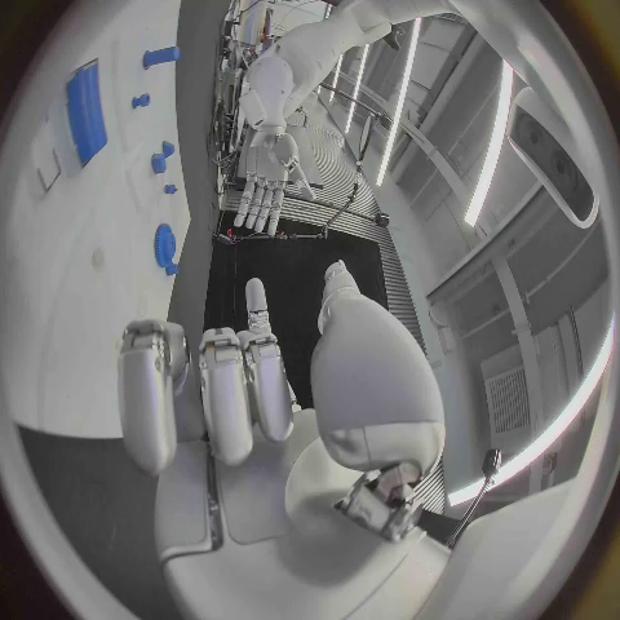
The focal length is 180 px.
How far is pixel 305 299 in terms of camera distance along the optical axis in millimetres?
1095

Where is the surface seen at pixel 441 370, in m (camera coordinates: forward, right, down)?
(1.559, 1.530, 0.548)

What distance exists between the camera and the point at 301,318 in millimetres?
1038

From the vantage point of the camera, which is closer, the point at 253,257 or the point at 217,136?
the point at 217,136

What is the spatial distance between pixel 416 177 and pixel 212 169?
10.205 ft

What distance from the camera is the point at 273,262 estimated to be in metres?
1.08

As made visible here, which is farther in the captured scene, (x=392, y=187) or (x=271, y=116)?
(x=392, y=187)

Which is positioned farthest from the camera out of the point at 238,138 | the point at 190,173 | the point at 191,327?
the point at 238,138

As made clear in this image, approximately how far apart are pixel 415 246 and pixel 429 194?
0.81 meters

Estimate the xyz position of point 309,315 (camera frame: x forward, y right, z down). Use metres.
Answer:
(1.057, 0.028, 0.032)

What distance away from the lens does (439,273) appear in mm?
1976

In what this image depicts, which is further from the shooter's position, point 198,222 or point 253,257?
point 253,257

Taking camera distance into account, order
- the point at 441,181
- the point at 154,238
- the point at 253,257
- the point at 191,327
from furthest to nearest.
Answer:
the point at 441,181
the point at 253,257
the point at 191,327
the point at 154,238

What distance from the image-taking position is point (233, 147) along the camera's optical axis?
636mm

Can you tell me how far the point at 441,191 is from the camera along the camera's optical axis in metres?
1.87

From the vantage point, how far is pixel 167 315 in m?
0.28

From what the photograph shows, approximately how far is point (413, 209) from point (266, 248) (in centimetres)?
261.7

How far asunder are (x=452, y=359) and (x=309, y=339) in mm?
1939

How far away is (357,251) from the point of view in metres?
1.40

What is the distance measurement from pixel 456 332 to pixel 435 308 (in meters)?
0.43

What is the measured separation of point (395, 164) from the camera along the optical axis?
263.8 cm

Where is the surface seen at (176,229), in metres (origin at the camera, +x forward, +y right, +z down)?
(0.299, -0.275, -0.137)

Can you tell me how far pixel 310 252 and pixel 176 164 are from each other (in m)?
1.01
